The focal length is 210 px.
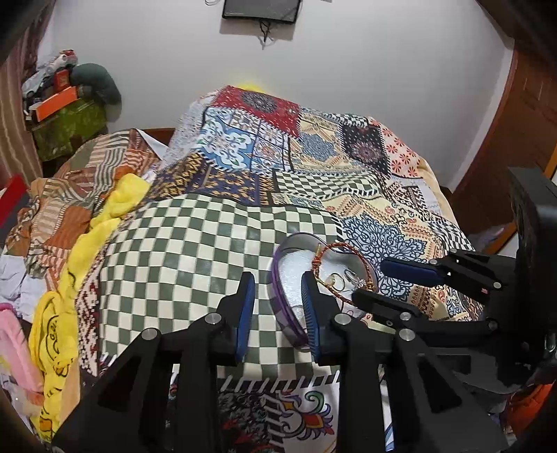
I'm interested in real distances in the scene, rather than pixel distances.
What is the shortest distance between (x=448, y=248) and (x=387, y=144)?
0.459 meters

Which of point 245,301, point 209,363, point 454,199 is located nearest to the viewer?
point 209,363

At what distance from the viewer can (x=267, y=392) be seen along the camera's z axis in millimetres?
129

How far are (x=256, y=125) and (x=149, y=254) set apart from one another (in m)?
0.391

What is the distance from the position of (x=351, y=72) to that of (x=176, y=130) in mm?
1157

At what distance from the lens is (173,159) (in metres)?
0.365

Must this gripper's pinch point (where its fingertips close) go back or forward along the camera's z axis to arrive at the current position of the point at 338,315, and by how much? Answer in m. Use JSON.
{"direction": "back", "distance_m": 0.050}

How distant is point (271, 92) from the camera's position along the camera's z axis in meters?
1.141

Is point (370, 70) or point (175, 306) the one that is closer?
point (175, 306)

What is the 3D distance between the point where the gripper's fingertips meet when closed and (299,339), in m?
0.058

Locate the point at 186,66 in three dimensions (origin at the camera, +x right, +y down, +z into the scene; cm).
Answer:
(-55.6, -95.1, 93.3)

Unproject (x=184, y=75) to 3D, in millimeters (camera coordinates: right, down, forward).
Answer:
(-575, -910, 975)

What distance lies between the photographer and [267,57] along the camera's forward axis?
0.963m

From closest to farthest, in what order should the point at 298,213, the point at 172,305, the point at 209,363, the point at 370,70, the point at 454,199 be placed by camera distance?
the point at 209,363, the point at 172,305, the point at 298,213, the point at 370,70, the point at 454,199

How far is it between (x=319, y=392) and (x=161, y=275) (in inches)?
6.48

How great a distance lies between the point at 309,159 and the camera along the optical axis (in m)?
0.492

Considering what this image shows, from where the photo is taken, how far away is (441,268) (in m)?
0.133

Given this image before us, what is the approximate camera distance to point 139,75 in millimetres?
891

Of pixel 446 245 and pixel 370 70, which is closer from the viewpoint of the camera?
pixel 446 245

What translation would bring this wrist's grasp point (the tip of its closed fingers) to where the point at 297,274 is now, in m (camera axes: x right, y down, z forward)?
(0.017, 0.010, 0.057)

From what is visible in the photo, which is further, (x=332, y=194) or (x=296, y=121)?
(x=296, y=121)

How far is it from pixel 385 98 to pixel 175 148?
139.9 cm

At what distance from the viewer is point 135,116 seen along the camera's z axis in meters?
1.102

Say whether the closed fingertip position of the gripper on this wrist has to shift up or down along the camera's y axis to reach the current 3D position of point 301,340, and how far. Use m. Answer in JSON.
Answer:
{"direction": "down", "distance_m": 0.054}

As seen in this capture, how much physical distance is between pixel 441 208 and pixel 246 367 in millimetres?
606

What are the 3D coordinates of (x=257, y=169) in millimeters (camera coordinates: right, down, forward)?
(-40, -100, 379)

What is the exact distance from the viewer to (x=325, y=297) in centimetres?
9.9
